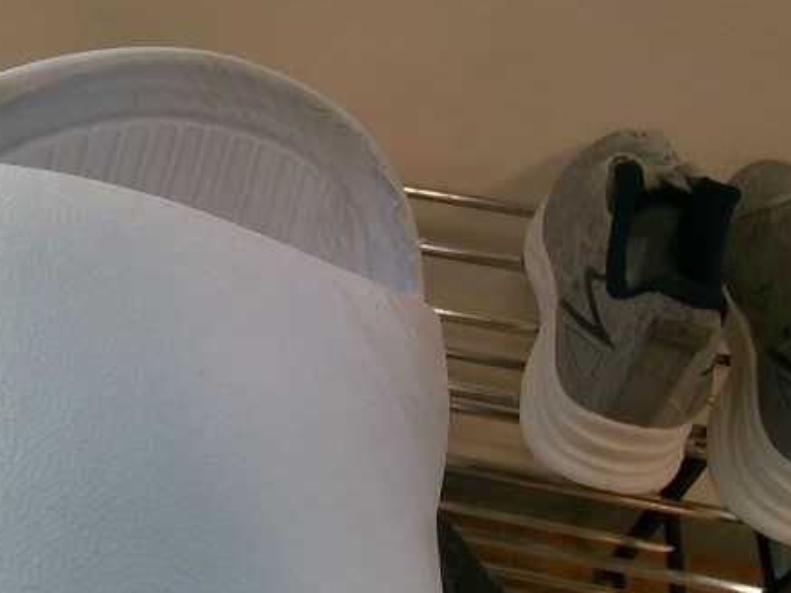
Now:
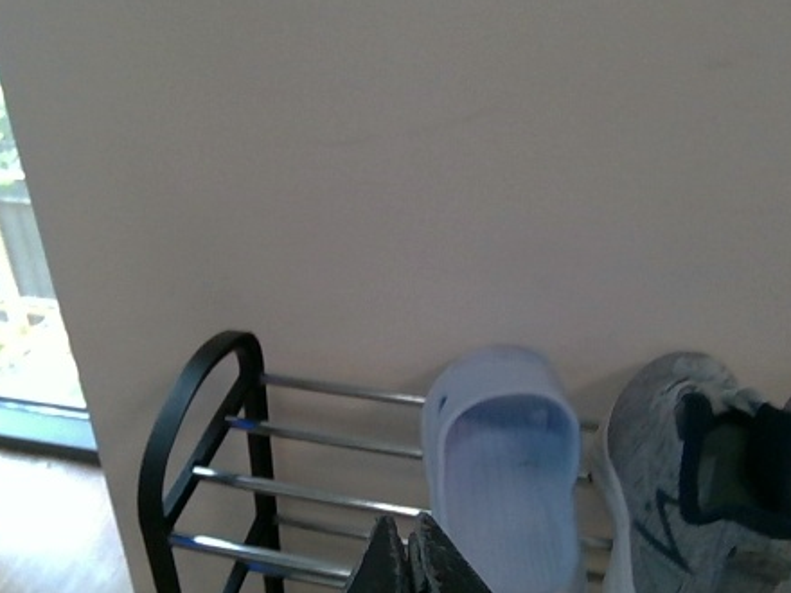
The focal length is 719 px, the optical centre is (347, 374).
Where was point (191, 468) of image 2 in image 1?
hidden
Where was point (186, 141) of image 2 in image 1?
out of view
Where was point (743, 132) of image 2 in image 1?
out of view
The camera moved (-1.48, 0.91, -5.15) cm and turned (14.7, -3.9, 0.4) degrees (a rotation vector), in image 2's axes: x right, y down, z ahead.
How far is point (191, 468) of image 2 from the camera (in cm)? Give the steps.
Match in image 1: hidden, so can't triangulate
Estimated depth ≈ 48.9 cm
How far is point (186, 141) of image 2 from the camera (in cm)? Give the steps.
Match in image 1: out of view, so can't triangulate
Estimated depth ≈ 51.6 cm
